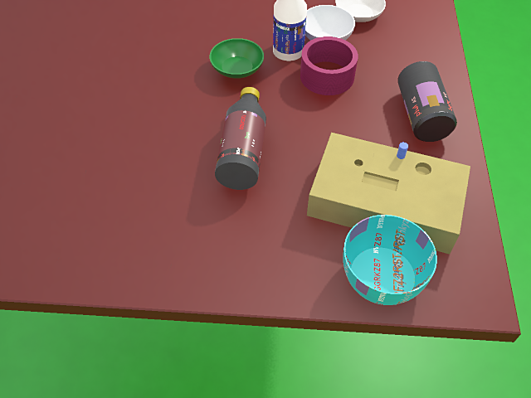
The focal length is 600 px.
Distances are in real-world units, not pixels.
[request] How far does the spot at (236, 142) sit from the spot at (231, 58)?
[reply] 25.4 cm.
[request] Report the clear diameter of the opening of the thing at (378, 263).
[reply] 11.3 cm.
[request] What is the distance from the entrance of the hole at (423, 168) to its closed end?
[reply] 0.9 cm.
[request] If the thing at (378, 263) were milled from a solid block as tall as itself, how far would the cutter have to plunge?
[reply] 5.7 cm.
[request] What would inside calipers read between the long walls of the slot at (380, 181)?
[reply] 2.1 cm.
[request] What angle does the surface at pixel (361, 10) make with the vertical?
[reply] 90°.
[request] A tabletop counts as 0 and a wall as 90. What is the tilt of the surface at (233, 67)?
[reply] 0°.
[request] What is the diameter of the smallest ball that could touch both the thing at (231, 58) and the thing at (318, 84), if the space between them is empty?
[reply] 6.4 cm.
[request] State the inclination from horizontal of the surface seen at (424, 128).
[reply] 90°.
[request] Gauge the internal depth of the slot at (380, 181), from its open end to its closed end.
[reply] 0.5 cm.
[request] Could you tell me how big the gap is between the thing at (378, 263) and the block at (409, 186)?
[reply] 0.4 cm.
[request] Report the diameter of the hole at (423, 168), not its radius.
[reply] 2.3 cm.
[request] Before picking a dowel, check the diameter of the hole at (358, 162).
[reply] 1.3 cm.
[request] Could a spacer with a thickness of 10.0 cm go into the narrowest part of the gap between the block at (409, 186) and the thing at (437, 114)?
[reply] Nope.
